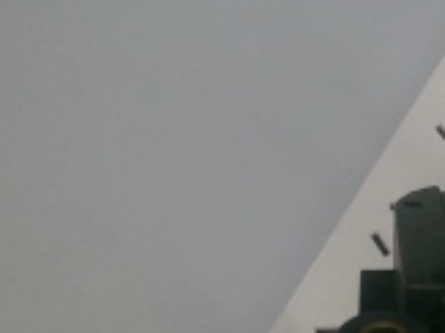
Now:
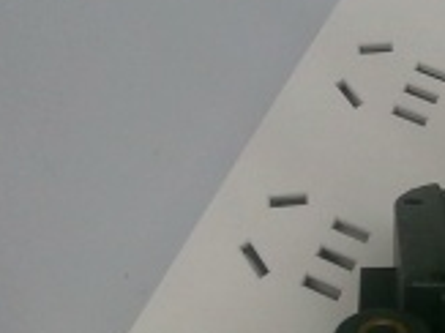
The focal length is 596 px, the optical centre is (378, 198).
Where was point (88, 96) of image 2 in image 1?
[298, 50]
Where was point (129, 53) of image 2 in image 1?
[324, 23]
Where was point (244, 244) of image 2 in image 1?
[437, 126]
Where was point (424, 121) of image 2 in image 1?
out of view
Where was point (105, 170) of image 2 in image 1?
[313, 97]
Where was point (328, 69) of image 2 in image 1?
out of view
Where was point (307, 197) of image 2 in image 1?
out of view
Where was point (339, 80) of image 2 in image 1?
out of view
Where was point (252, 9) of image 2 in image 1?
out of view
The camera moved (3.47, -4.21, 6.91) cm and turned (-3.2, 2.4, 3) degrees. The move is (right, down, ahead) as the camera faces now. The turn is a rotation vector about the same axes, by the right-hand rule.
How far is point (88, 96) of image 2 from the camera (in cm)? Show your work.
Match in image 1: (298, 50)
Lens distortion: small
With the camera's turn undone = (298, 50) rotated by (3.2, -2.4, -3) degrees = (262, 18)
Shift in x = 262 - 88 = 174 px
Pixels from centre = 262 - 378 = -116 px
Depth = (focal length · move right - pixels from centre · move ahead) / shift = (596 · 3.47 - (-116) · 6.91) / 174 = (2068.12 - (-801.56)) / 174 = 2869.68 / 174 = 16.5 cm
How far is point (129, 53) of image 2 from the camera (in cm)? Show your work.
Match in image 1: (324, 23)
Lens distortion: small
With the camera's turn undone = (324, 23) rotated by (3.2, -2.4, -3) degrees = (287, -11)
Shift in x = 287 - 129 = 158 px
Pixels from centre = 287 - 378 = -91 px
Depth = (focal length · move right - pixels from centre · move ahead) / shift = (596 · 3.47 - (-91) · 6.91) / 158 = (2068.12 - (-628.81)) / 158 = 2696.93 / 158 = 17.1 cm
